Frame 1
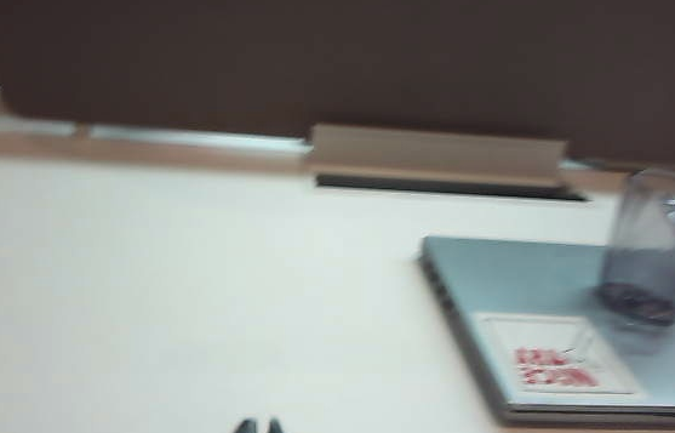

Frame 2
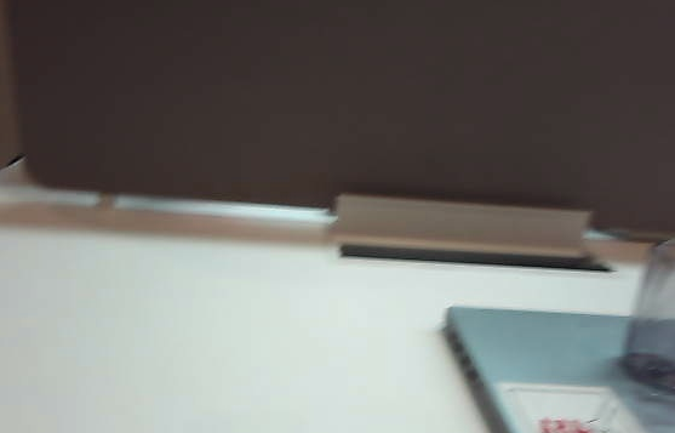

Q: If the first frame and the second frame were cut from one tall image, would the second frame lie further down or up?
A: up
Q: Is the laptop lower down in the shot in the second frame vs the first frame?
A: yes
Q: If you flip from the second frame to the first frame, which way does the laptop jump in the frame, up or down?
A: up
